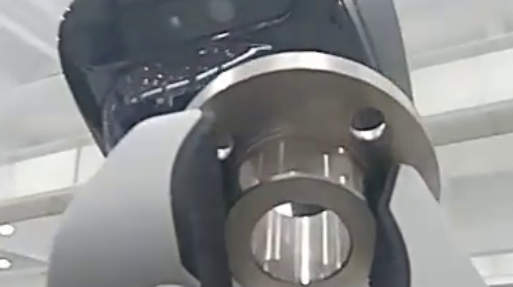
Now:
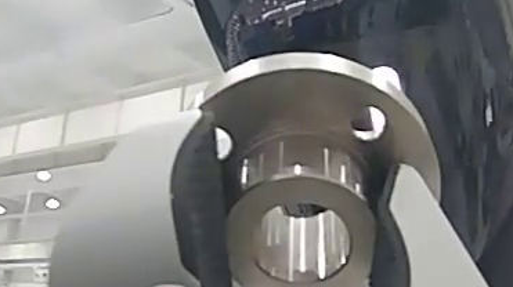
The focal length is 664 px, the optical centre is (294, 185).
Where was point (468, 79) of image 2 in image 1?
hidden
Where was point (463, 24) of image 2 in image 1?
hidden
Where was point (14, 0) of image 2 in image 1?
out of view
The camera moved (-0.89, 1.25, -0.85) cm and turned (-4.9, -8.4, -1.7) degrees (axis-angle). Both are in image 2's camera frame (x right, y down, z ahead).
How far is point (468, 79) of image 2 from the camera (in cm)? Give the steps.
Match in image 1: hidden, so can't triangulate
Depth by eye ≈ 30.5 cm
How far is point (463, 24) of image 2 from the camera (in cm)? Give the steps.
Match in image 1: hidden, so can't triangulate
Depth by eye ≈ 29.4 cm
